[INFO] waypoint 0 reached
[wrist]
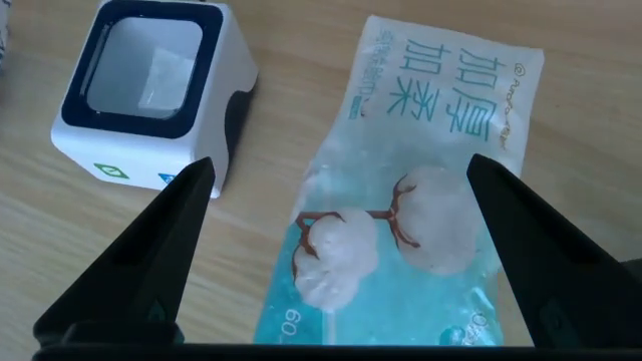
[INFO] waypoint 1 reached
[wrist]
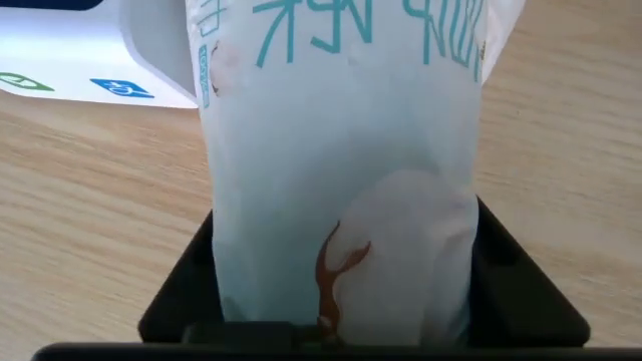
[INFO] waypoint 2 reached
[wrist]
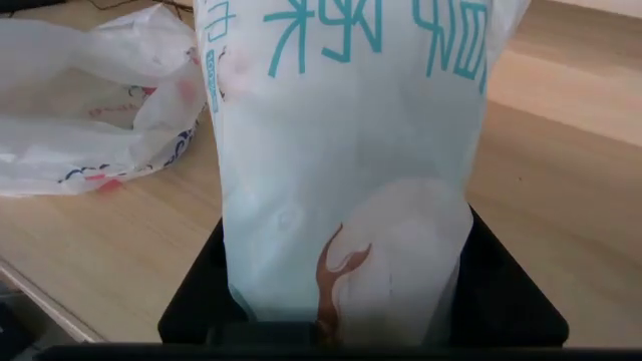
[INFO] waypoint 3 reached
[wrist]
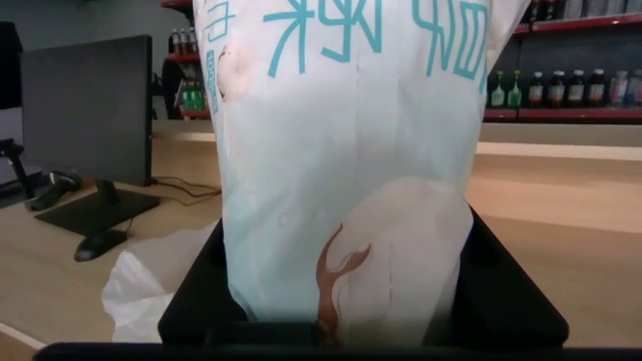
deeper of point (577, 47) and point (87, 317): point (577, 47)
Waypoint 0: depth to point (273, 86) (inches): 9.5
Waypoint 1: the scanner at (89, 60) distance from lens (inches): 4.0
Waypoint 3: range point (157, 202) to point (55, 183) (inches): 14.7
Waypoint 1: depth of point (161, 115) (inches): 5.8
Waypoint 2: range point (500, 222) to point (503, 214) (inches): 0.5
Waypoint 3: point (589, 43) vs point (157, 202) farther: point (589, 43)
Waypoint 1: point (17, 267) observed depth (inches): 6.2
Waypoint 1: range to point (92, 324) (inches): 6.1
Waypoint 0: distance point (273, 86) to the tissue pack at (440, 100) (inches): 4.9
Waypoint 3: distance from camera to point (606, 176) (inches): 18.9
